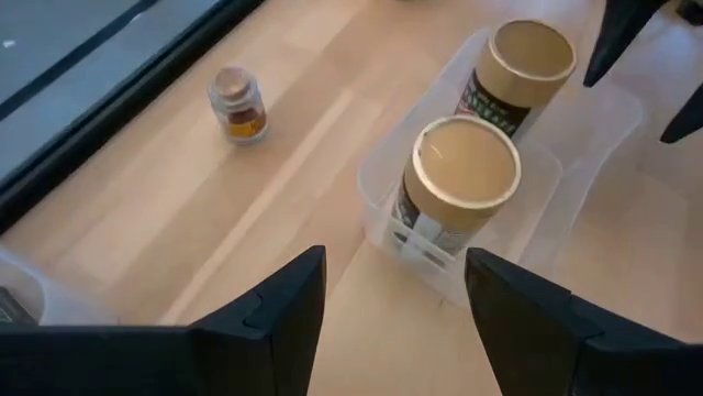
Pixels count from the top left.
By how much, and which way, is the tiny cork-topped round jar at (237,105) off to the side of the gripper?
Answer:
Left 104 mm.
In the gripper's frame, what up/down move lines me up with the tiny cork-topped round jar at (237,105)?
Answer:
Up 31 mm.
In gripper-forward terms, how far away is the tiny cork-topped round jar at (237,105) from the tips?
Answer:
196 mm.
